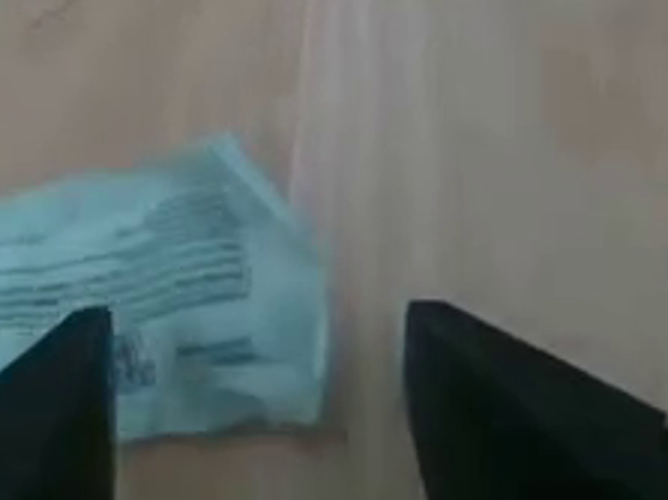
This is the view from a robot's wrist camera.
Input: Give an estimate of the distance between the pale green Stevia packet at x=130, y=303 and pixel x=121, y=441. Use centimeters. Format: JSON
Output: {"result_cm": 1.5}
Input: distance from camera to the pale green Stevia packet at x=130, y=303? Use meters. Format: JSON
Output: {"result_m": 0.107}
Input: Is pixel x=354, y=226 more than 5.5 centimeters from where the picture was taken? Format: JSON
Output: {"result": true}
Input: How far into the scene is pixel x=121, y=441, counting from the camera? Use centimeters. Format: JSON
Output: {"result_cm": 10.6}
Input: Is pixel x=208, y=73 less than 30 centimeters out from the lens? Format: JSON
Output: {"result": true}
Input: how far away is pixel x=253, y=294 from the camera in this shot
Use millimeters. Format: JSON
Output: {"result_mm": 109}
